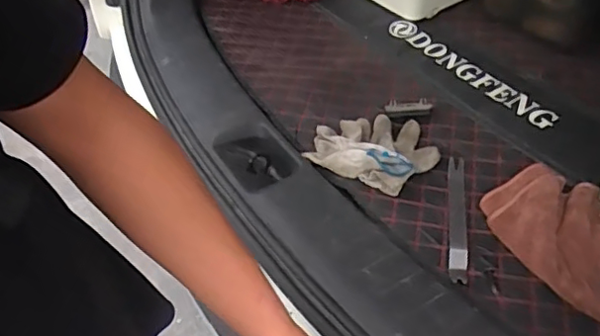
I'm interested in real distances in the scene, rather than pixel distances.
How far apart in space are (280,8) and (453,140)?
0.527 metres

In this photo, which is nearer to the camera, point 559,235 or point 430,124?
point 559,235

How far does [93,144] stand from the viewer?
0.412 meters

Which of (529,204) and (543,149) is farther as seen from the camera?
(543,149)

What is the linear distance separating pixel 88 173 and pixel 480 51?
83.1cm

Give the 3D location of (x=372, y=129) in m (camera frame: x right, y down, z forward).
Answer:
(0.115, -0.060, 0.914)

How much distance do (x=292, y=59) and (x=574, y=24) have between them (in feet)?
1.676

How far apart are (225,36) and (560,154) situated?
671mm

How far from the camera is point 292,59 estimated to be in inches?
44.04

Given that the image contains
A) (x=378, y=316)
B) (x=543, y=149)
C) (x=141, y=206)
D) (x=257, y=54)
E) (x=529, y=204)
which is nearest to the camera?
(x=141, y=206)

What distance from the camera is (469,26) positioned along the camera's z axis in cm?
110.2

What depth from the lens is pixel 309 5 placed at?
4.040ft

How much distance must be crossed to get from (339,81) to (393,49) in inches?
5.08

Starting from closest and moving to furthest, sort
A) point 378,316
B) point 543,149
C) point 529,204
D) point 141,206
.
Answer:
point 141,206
point 378,316
point 529,204
point 543,149

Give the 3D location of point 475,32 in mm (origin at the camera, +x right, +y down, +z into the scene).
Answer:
(332, -257, 1096)

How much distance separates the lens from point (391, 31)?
44.97 inches

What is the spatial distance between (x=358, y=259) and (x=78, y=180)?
0.386 meters

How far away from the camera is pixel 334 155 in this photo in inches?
34.21

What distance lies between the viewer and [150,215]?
1.468ft

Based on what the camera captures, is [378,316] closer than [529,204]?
Yes

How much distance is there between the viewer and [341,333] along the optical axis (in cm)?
67.2

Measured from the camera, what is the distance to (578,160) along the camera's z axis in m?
0.847

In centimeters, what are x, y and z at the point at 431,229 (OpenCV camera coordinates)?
(17.7, 8.4, 78.3)
